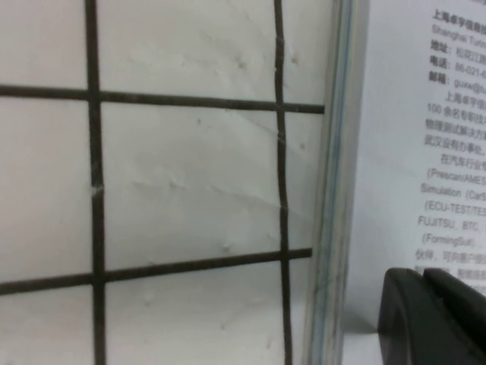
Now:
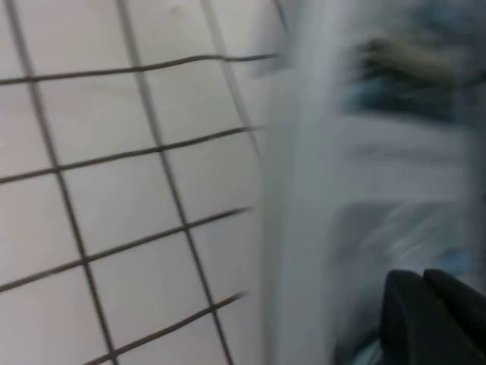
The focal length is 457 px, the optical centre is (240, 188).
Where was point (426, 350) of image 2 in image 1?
on the gripper
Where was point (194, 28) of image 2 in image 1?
out of view
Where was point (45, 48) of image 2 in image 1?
out of view
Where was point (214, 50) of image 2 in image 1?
out of view
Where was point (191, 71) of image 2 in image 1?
out of view
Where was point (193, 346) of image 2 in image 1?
hidden
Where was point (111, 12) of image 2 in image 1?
out of view
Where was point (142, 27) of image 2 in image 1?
out of view
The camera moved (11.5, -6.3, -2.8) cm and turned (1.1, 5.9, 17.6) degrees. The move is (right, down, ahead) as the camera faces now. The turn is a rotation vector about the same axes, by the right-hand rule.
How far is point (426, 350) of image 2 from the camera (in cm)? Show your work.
In image 1: it moves with the camera, so can't triangulate
Depth by eye ≈ 7.6 cm
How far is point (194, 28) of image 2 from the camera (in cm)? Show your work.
In image 1: out of view, so can't triangulate
Depth by eye ≈ 30.6 cm
